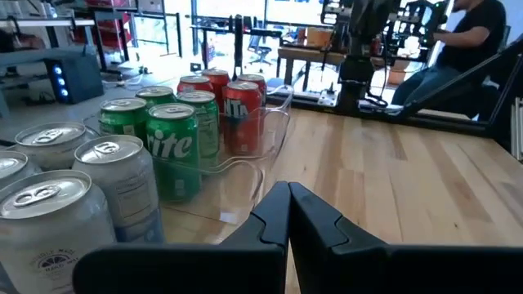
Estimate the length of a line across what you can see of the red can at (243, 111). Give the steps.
Actual size ≈ 12.8 cm
Edges: (243, 81), (243, 153)
Apparent size = 153 − 81 = 72 px
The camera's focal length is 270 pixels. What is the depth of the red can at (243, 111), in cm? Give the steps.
Depth = focal length × actual size / apparent size = 270 × 12.8 / 72 = 48.0 cm
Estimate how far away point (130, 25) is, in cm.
384.2
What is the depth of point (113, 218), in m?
0.23
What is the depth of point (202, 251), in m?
0.04
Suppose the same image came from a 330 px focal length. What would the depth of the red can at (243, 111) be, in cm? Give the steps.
Depth = focal length × actual size / apparent size = 330 × 12.8 / 72 = 58.7 cm
